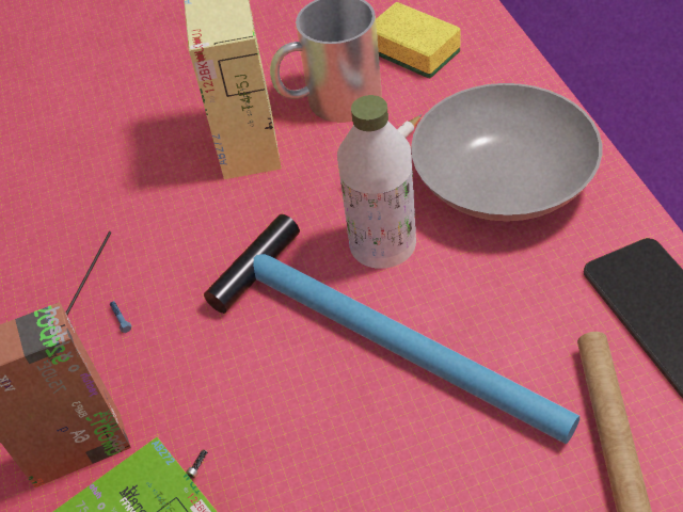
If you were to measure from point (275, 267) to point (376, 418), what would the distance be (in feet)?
0.566

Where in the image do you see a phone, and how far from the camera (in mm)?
(672, 320), 809 mm

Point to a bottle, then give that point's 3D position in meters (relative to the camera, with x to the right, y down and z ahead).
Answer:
(377, 187), at (0.030, -0.058, 0.803)

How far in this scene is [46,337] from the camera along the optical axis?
0.670 meters

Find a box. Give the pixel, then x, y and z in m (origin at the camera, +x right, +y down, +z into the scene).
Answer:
(232,85), at (-0.102, -0.159, 0.892)

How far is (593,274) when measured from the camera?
84.8 centimetres

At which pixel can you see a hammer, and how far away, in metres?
(381, 330), 0.813 metres

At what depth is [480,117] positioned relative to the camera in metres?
0.972

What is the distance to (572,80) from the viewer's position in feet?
7.361

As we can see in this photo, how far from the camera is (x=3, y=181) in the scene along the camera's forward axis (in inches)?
39.86

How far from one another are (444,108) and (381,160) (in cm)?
19.4

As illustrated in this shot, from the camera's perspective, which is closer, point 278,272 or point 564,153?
point 278,272

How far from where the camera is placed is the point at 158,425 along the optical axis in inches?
31.58

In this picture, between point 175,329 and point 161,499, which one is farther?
point 175,329

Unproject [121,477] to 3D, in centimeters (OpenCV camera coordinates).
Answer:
(-16.3, 16.4, 70.6)

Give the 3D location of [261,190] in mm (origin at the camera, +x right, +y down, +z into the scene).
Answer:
(-81, -67, 967)

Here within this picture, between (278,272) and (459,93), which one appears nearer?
(278,272)

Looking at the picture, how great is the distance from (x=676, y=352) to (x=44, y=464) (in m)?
0.522

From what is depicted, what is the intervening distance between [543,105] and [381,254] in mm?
240

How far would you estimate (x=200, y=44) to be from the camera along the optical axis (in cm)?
85.7

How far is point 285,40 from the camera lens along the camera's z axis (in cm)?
112.1
